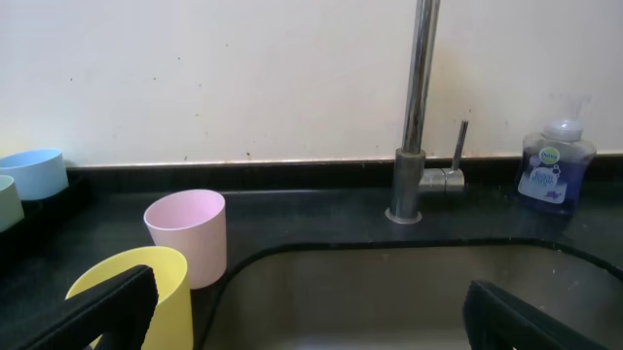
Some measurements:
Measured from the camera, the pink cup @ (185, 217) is 34.6 cm away.
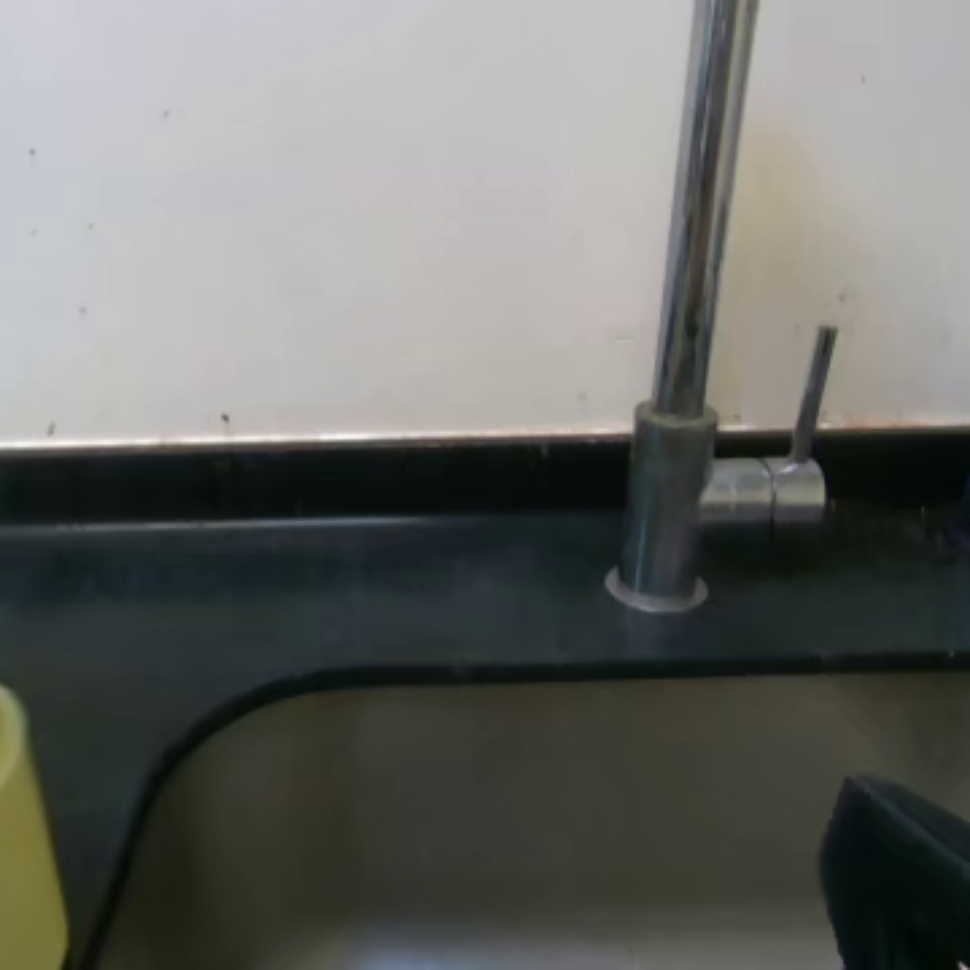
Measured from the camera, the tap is 39.1 cm away.
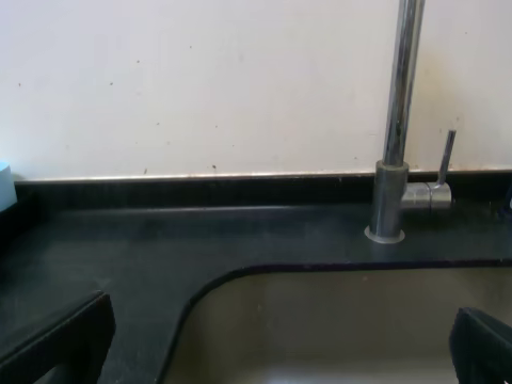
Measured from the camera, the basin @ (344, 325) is 34.2 cm away.
